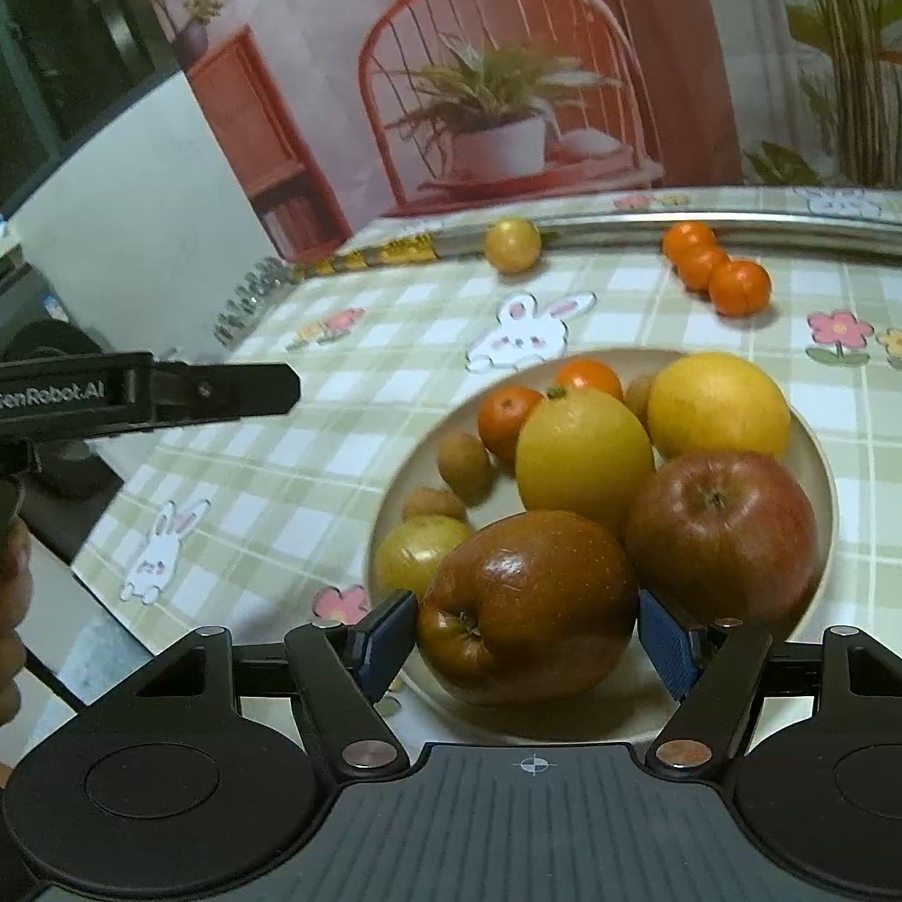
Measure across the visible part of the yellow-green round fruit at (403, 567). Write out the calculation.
Real span ≈ 4.2 cm
Edge pixels: (380, 598), (443, 516)
Span in pixels = √((443 - 380)² + (598 - 516)²) = 103 px
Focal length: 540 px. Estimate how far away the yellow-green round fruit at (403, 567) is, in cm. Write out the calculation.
Distance = focal length × real span / span in pixels = 540 × 4.2 / 103 = 22.0 cm
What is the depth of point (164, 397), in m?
0.129
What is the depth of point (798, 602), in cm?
15.7
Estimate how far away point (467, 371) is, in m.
0.347
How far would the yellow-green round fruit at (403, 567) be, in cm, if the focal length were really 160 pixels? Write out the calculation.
Distance = focal length × real span / span in pixels = 160 × 4.2 / 103 = 6.5 cm
